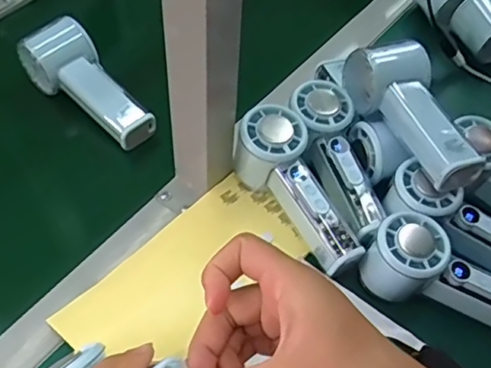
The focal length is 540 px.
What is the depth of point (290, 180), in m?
0.440
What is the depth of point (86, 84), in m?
0.506
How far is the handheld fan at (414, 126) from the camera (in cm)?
46.5
